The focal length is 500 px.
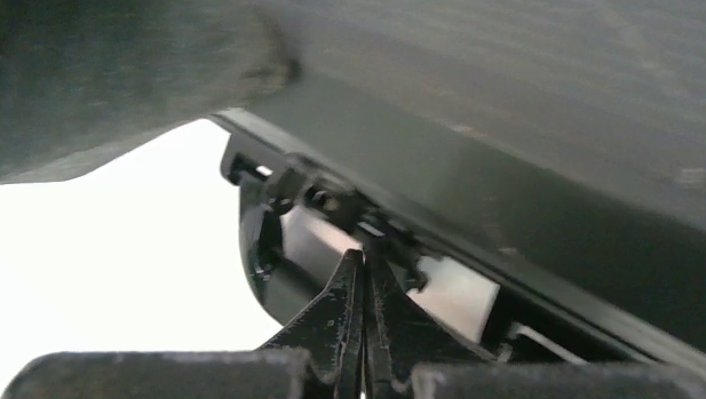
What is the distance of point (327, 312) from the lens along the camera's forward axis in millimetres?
94

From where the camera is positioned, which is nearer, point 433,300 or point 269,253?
point 433,300

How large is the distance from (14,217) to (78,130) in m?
0.305

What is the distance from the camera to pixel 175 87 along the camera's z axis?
0.088m

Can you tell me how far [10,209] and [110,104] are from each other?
1.047 feet

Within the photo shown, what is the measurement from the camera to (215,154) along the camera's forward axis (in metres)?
0.264

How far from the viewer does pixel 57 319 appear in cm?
29.1

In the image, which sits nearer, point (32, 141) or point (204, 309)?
point (32, 141)

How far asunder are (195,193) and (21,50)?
0.170 m

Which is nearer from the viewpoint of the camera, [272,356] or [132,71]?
[272,356]

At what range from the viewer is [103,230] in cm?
29.3

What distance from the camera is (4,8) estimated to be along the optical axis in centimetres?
9.7

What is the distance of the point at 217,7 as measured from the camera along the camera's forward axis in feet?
0.278

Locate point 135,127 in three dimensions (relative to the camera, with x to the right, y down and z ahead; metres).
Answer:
(-0.040, -0.013, 0.092)

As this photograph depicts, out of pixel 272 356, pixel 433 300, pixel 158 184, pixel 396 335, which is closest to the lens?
pixel 272 356

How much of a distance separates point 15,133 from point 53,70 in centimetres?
1.6

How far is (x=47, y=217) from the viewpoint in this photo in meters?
0.323

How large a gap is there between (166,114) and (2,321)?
0.308 metres

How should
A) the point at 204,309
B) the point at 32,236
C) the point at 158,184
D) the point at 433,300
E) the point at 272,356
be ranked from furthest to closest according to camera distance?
1. the point at 32,236
2. the point at 158,184
3. the point at 204,309
4. the point at 433,300
5. the point at 272,356

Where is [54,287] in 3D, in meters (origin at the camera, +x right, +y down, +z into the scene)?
(-0.179, 0.053, 0.301)

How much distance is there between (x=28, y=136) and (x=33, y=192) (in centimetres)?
28.2

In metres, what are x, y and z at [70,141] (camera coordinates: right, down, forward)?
(-0.054, -0.011, 0.097)

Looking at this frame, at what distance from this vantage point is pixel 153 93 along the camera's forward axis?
9.0 centimetres
